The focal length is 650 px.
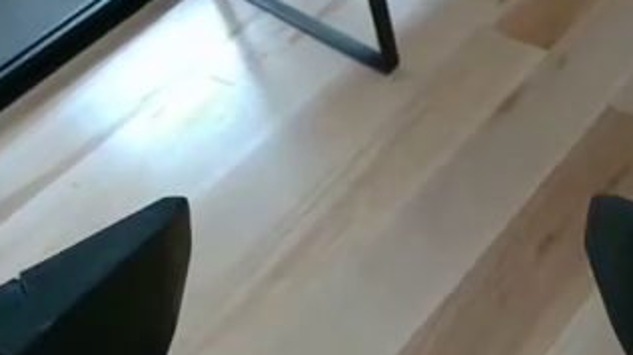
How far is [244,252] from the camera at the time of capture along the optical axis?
1.024ft

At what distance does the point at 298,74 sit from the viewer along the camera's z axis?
379 millimetres

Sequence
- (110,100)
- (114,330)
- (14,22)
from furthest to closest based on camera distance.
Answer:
(14,22)
(110,100)
(114,330)

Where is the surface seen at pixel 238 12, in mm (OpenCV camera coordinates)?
(-53, -113, 436)

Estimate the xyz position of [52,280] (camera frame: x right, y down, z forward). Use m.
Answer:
(-0.030, 0.012, 0.076)

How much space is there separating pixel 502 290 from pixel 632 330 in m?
0.174

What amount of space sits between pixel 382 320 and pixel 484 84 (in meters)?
0.139

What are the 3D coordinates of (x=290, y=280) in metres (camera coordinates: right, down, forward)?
(-0.011, 0.045, 0.295)

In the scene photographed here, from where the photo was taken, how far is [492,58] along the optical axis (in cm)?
34.5

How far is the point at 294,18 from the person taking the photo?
16.20 inches

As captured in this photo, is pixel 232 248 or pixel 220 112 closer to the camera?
pixel 232 248

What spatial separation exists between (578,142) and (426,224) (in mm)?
81

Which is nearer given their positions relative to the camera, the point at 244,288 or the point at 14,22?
the point at 244,288

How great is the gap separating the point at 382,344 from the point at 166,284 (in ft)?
0.597

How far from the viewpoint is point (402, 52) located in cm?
36.6

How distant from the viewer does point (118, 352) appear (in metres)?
0.083

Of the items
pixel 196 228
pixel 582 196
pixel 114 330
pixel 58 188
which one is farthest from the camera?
pixel 58 188

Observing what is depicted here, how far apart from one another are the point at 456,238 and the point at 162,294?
20.7 cm

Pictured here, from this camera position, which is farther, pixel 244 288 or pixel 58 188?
pixel 58 188

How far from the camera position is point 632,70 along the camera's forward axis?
0.313 meters

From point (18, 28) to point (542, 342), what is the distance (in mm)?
2327

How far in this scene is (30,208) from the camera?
0.370m

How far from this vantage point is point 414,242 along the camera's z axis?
29.0 centimetres
